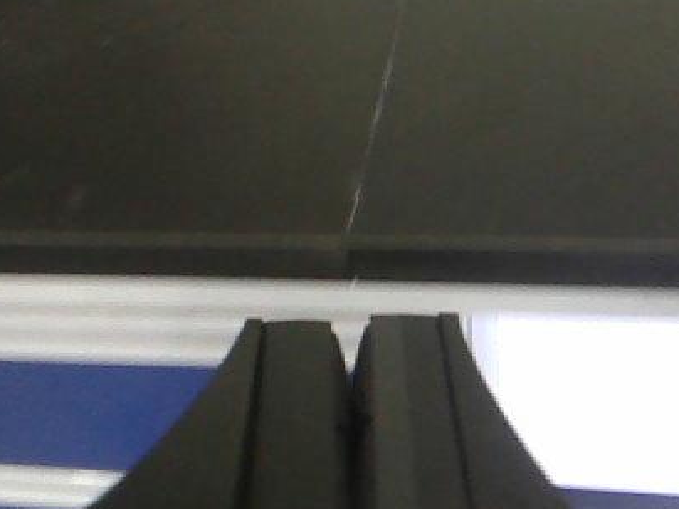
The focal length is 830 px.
1. Please determine whether the spot at pixel (600, 220) is closer to the camera than the spot at pixel (273, 73). Answer yes or no.
Yes.
2. Which sits further from the lens, the spot at pixel (609, 125) or the spot at pixel (392, 373)?
That would be the spot at pixel (609, 125).
3. Camera-to-spot at pixel (357, 404) range?
Close to 10.2cm.
4. Please verify whether the lens is less than 6cm from the spot at pixel (474, 446). Answer yes or no.
No.
